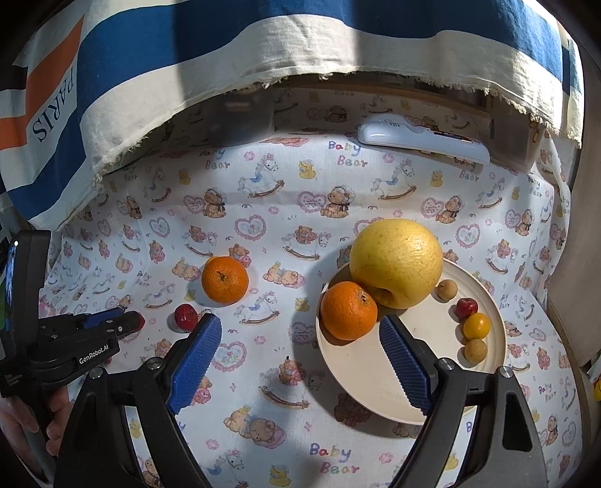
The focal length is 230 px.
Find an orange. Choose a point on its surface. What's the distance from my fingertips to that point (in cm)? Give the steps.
Where the fingertips would meet: pixel (302, 316), depth ≈ 12.9 cm
Orange: pixel (347, 311), depth ≈ 17.3 cm
Forward = object depth - fingertip depth = 17.3 - 12.9 = 4.4 cm
Right of the fingertips ≈ 3.6 cm
Down from the fingertips ≈ 0.8 cm
Straight-line distance = sqrt(forward^2 + right^2 + down^2) = sqrt(4.4^2 + 3.6^2 + 0.8^2) = 5.7 cm
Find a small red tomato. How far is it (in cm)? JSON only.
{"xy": [186, 317], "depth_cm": 20.1}
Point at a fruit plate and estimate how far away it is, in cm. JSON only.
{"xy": [360, 365], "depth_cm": 17.4}
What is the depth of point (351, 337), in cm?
17.7
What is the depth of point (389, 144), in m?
0.182
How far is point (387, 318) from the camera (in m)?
0.104
